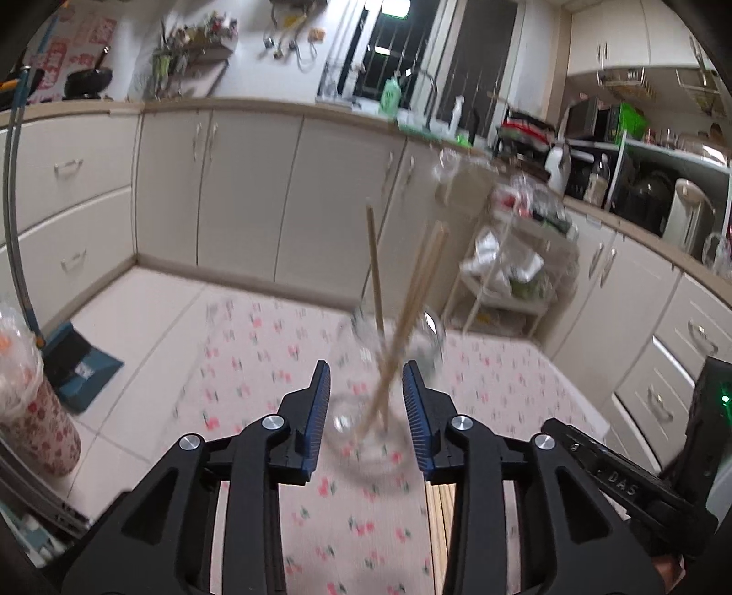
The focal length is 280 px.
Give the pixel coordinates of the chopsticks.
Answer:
(402, 320)

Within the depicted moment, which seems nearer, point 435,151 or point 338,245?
point 435,151

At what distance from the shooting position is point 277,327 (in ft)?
1.087

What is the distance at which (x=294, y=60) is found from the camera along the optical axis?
1096 mm

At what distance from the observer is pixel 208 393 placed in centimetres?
21.7

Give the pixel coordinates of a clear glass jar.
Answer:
(386, 389)

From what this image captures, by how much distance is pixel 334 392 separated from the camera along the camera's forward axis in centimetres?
27.2

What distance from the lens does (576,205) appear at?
0.893 metres

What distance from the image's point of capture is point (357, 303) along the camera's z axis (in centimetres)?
121.2

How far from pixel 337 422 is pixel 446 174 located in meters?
0.868

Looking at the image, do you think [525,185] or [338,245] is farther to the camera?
[338,245]

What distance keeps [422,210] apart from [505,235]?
12.82 inches

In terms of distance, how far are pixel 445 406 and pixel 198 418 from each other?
0.207 metres

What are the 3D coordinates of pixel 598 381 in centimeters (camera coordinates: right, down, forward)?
(79.4, 28.2, 67.7)

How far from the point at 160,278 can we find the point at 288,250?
2.097ft

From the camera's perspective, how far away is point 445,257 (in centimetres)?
107.5

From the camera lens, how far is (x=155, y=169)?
0.854m

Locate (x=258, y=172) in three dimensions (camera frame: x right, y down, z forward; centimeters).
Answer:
(-39.1, -46.2, 91.8)

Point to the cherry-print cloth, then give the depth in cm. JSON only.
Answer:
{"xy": [274, 366], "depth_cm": 27.7}
